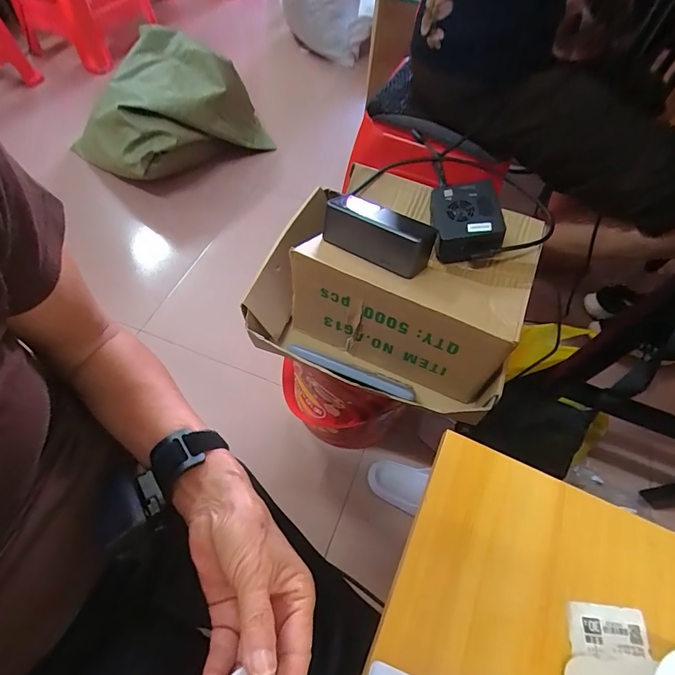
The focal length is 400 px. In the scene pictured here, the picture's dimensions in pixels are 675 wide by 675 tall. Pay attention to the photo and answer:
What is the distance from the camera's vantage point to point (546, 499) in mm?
317

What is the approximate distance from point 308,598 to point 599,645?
0.701ft

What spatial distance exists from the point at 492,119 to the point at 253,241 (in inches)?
33.99

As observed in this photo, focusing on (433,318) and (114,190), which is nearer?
(433,318)

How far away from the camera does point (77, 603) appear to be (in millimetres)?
315

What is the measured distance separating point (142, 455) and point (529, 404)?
569 mm

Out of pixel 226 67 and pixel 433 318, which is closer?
pixel 433 318

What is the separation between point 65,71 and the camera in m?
1.478

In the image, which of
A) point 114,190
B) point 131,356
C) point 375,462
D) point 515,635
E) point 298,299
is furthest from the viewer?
point 114,190

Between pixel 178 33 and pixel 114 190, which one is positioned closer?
pixel 178 33

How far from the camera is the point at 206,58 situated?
1.057 metres

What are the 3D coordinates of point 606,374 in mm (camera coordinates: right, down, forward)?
(360, 50, 531)

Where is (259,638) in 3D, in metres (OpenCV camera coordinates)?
(-0.042, 0.162, 0.213)

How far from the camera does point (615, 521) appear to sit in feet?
1.044

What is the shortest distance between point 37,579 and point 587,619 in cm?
40.3

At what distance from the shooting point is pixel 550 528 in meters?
0.309

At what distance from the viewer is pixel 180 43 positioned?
1.070 metres

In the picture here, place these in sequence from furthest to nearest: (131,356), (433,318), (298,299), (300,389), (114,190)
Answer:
1. (114,190)
2. (300,389)
3. (298,299)
4. (433,318)
5. (131,356)

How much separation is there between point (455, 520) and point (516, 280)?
0.278 metres

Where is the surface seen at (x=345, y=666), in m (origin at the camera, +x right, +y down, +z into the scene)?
(0.009, 0.357, 0.425)

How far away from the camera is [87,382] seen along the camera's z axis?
32.5 cm

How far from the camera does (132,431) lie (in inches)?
12.36

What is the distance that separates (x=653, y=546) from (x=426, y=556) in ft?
0.609
